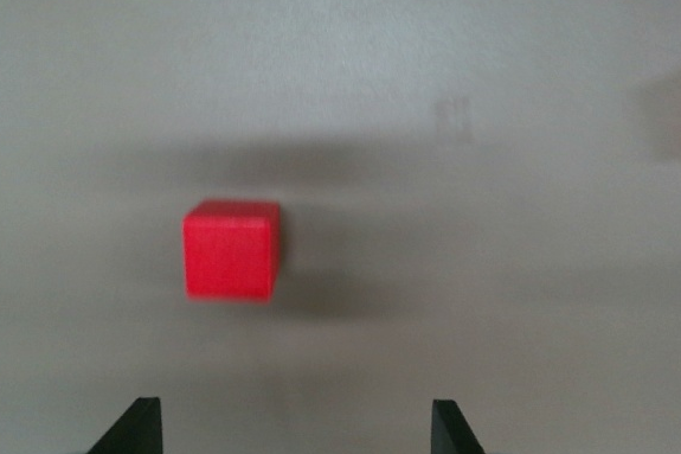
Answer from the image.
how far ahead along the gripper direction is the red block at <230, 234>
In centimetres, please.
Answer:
9.3
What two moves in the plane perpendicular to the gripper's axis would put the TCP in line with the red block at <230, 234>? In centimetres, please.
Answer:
left by 4.3 and up by 5.5
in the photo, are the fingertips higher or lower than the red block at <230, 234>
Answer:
lower
